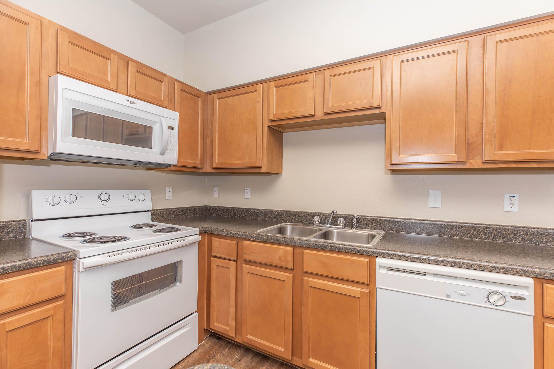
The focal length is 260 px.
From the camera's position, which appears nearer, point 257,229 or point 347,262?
point 347,262

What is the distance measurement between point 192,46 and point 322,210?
2.26 m

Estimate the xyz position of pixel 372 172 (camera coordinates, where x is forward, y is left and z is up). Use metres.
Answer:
(2.03, -0.74, 0.10)

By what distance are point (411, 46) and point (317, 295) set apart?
1661 mm

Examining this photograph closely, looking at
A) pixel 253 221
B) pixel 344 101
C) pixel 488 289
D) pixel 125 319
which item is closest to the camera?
pixel 488 289

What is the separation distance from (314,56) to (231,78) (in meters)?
0.88

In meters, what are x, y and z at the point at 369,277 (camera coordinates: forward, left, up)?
(1.46, -0.52, -0.52)

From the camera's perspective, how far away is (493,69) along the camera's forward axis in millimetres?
1438

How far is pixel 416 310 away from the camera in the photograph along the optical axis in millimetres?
1342

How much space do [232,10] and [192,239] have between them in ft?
7.20

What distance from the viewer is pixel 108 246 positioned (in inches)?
55.2

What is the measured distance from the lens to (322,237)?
201cm

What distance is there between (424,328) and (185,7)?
3.08m

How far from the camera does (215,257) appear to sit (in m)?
2.04

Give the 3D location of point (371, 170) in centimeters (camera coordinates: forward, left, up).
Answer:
(203, -74, 11)

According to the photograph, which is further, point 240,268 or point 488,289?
point 240,268

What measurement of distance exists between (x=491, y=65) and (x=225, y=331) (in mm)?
2440

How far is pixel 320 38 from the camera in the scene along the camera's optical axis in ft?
7.16

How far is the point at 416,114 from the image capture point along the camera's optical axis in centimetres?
162

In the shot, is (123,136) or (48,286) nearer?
(48,286)

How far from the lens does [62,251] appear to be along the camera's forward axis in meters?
1.30

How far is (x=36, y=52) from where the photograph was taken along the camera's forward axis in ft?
4.58

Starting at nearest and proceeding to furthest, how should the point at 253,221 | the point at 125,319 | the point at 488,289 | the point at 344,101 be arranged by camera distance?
the point at 488,289 → the point at 125,319 → the point at 344,101 → the point at 253,221
